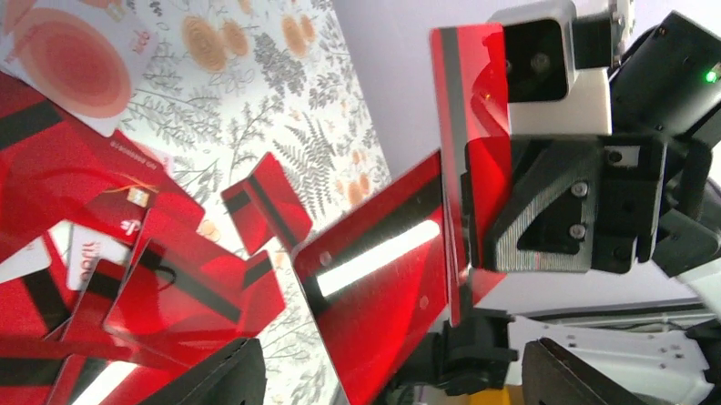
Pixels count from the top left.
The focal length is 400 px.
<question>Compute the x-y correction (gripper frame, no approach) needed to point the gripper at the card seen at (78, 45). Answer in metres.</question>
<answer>You'd move 0.165 m to the left and 0.067 m up.</answer>
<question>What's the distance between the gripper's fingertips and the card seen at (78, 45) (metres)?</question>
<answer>The card seen at (78, 45) is 0.231 m away.</answer>
